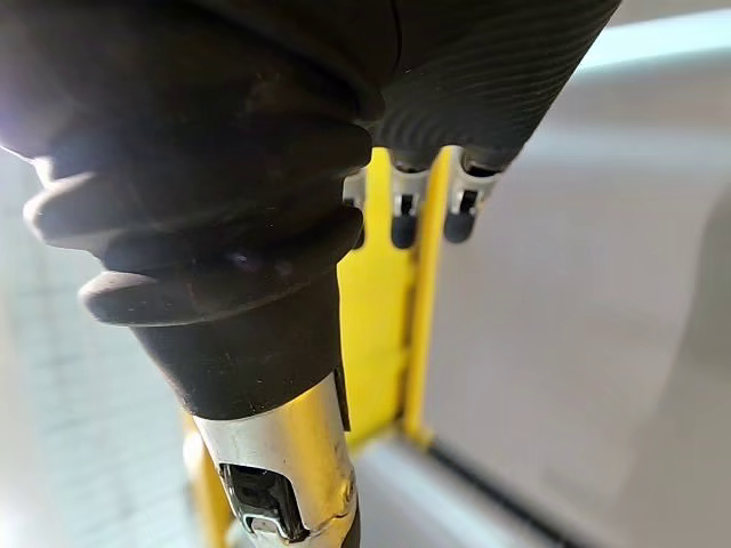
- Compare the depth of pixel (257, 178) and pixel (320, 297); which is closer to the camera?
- Pixel (257, 178)
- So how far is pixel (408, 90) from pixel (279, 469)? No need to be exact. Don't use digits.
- Ten centimetres
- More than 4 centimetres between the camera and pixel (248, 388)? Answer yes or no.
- Yes
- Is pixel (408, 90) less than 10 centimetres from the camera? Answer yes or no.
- Yes
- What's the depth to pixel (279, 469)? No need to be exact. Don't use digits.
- Nine centimetres
